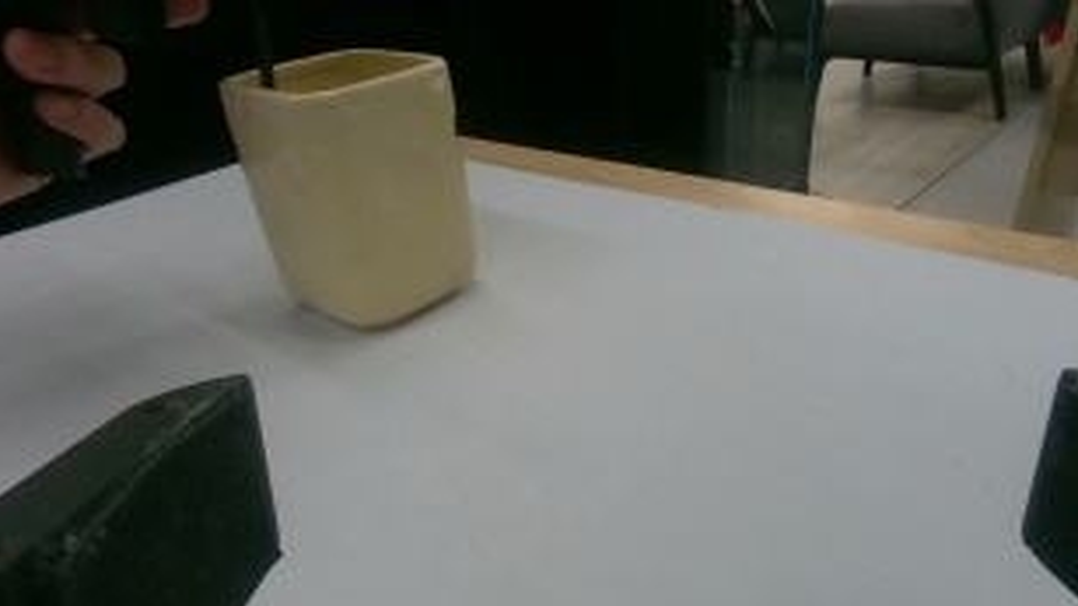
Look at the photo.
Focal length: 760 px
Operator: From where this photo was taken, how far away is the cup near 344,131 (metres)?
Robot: Roughly 0.313 metres from the viewpoint.
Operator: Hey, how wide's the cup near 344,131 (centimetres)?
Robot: I'd say 10.0 centimetres.
